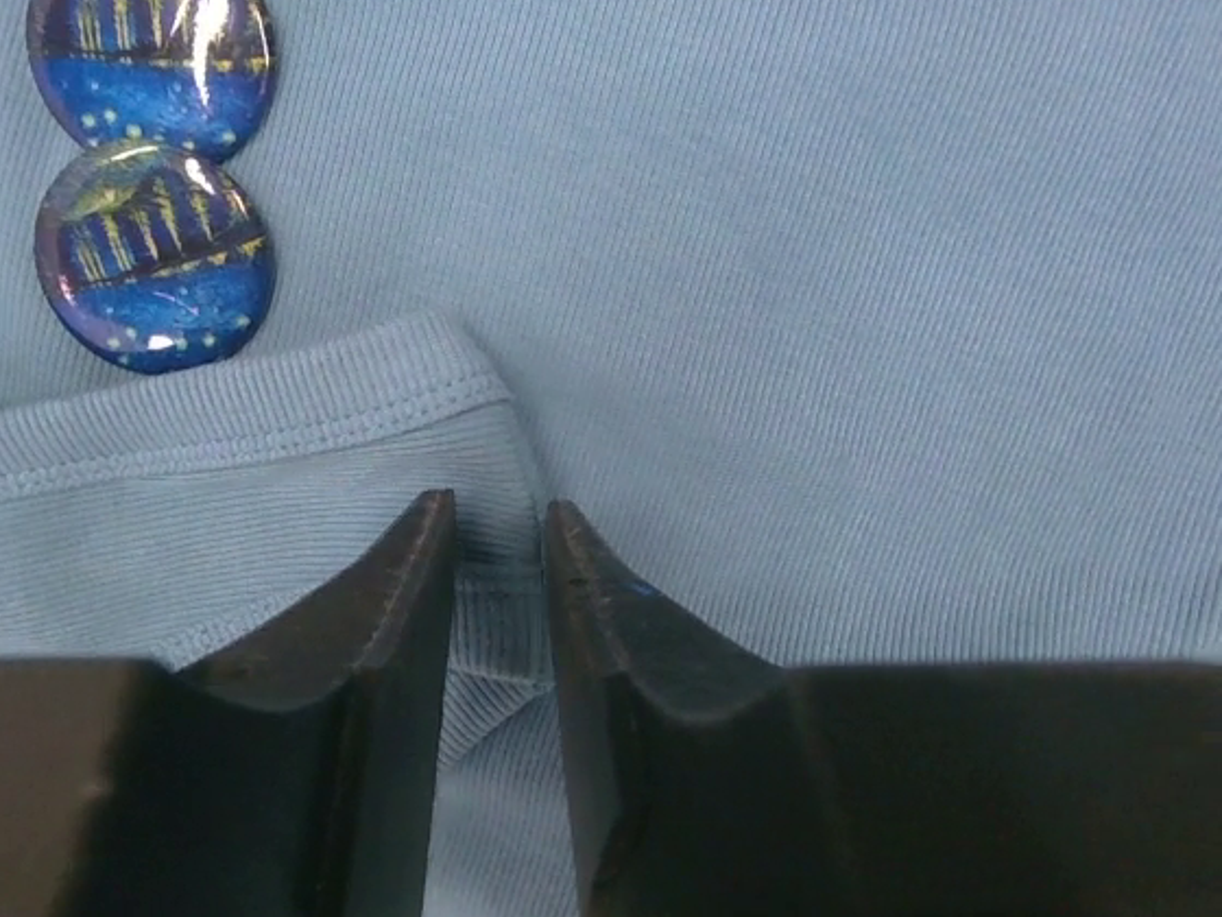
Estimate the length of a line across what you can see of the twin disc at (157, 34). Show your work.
Actual size ≈ 4.5 cm
Opposite edges: (26, 20), (273, 47)
Apparent size = √((273 - 26)² + (47 - 20)²) = 248 px
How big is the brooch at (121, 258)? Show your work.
Actual size ≈ 4.4 cm
Opposite edges: (36, 258), (273, 258)
Apparent size = 273 - 36 = 237 px
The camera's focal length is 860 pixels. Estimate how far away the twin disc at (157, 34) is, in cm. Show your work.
Depth = focal length · actual size / apparent size = 860 · 4.5 / 248 = 15.6 cm
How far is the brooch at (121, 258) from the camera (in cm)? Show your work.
Depth = focal length · actual size / apparent size = 860 · 4.4 / 237 = 16.0 cm
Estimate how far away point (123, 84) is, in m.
0.153
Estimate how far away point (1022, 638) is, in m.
0.170
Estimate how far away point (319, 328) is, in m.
0.166
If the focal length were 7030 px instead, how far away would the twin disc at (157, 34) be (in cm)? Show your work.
Depth = focal length · actual size / apparent size = 7030 · 4.5 / 248 = 127.6 cm
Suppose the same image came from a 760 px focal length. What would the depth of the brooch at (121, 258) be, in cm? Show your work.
Depth = focal length · actual size / apparent size = 760 · 4.4 / 237 = 14.1 cm
